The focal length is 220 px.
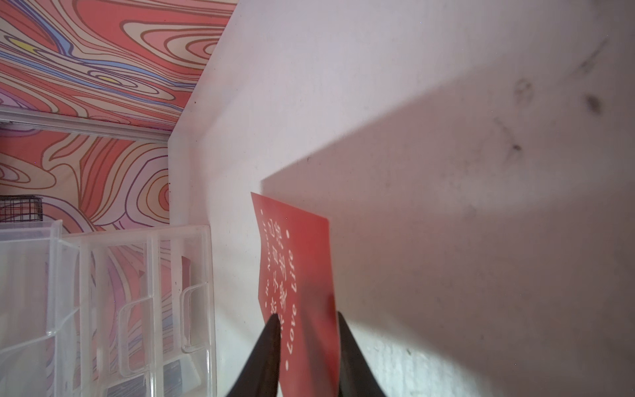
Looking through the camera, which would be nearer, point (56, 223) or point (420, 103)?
point (420, 103)

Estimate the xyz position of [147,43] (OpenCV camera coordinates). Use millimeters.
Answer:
(-260, -236, 362)

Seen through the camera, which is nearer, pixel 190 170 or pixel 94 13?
pixel 94 13

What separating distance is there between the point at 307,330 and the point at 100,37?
0.51 metres

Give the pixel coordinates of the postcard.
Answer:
(295,261)

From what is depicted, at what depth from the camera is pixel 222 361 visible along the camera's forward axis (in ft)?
0.98

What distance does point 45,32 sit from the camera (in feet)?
1.12

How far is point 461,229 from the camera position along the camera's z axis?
81 millimetres

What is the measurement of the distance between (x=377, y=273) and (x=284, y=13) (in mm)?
187

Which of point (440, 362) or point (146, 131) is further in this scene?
point (146, 131)

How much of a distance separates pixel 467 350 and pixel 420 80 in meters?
0.10

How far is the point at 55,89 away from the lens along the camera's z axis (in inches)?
19.20

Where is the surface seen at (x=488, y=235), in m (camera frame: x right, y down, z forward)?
(0.062, 0.012, 0.075)

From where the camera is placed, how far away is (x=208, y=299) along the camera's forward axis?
32.9cm

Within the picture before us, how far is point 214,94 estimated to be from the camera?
12.47 inches

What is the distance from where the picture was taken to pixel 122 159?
0.69m

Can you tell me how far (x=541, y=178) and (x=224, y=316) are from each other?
1.062 feet

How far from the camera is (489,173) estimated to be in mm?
75
